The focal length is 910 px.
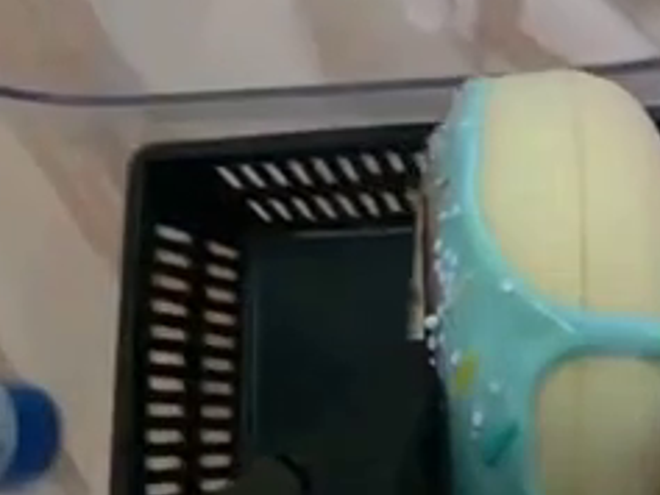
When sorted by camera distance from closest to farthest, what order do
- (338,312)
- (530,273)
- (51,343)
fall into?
(530,273) → (338,312) → (51,343)

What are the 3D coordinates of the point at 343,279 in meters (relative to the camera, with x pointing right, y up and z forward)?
(0.006, -0.010, 0.284)

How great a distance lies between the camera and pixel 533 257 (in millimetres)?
81

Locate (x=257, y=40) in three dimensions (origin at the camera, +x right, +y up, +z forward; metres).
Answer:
(-0.023, 0.071, 0.313)

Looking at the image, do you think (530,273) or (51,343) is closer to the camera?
(530,273)

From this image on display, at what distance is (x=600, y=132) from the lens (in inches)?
3.42

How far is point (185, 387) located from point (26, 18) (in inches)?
6.38

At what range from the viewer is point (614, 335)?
0.256ft

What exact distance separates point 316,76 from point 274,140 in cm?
6.4

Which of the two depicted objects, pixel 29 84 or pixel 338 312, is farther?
pixel 29 84

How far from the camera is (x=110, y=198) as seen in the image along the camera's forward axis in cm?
31.6

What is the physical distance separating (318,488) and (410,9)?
0.820ft

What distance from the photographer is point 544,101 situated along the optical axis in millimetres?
90

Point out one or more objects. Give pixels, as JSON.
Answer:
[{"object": "black mesh basket", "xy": [235, 304]}]

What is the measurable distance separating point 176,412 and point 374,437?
18.3 centimetres

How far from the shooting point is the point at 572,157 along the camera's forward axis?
86 mm

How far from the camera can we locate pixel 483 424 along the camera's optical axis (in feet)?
0.272

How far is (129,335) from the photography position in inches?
9.51
